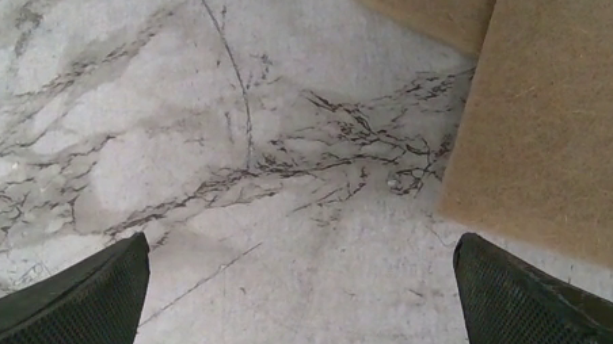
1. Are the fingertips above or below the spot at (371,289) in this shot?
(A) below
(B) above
B
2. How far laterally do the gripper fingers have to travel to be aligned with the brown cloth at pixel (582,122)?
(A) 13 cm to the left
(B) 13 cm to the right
B
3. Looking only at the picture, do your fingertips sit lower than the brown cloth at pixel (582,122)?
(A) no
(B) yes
B
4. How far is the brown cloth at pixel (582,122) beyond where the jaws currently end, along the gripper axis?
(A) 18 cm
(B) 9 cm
B
